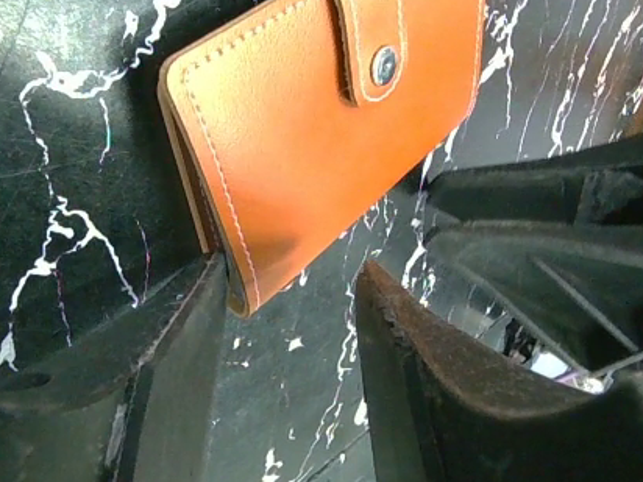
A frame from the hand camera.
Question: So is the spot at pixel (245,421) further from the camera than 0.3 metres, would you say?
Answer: No.

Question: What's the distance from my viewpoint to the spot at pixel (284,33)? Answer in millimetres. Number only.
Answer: 122

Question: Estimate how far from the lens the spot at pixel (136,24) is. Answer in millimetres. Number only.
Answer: 110

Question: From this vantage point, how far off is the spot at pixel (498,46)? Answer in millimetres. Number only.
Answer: 232

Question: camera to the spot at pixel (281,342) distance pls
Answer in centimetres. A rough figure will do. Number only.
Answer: 21

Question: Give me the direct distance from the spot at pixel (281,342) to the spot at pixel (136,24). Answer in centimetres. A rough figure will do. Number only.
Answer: 13

